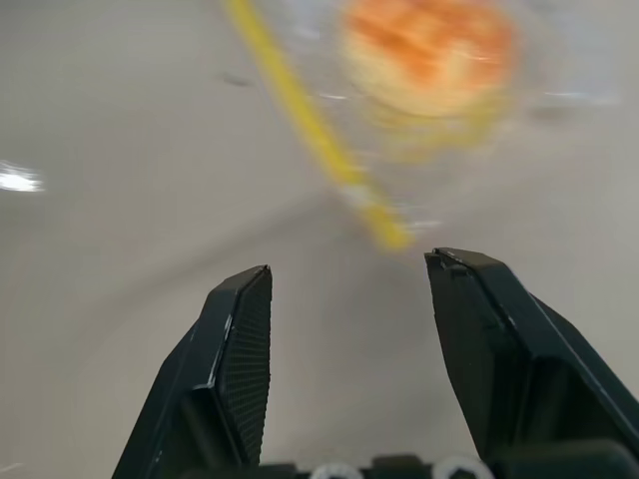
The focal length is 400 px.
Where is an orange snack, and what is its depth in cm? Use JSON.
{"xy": [429, 57], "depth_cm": 20.3}
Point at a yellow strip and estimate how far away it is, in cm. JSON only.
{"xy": [389, 230], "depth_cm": 15.9}
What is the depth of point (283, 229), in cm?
15.4
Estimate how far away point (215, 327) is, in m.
0.068
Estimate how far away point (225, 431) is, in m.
0.062
